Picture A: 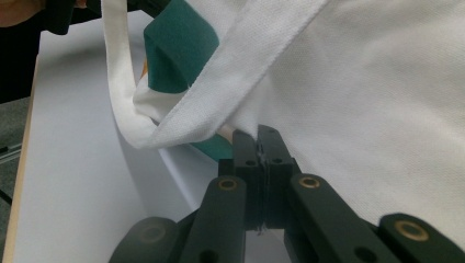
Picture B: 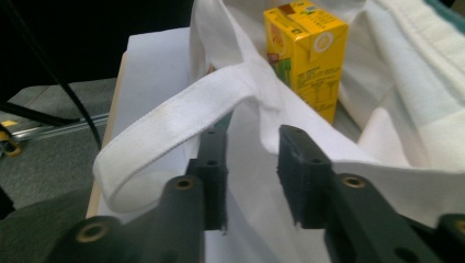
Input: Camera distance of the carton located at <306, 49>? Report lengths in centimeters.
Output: approximately 16.7 cm
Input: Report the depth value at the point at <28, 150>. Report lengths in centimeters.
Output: approximately 114.2 cm
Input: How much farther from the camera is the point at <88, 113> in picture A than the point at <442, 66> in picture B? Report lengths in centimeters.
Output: 6.0 cm
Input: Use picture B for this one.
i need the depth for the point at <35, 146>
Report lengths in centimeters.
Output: approximately 115.9 cm
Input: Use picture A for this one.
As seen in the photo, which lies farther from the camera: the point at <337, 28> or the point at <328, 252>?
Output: the point at <337, 28>
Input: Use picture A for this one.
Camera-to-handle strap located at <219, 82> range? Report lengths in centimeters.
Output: approximately 9.1 cm
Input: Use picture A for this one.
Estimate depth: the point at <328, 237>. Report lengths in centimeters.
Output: approximately 5.0 cm
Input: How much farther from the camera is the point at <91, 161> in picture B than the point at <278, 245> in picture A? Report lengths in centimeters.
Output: 95.2 cm
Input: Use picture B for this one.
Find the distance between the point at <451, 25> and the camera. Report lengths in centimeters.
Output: approximately 16.0 cm
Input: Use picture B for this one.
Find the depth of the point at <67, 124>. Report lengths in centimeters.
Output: approximately 121.3 cm
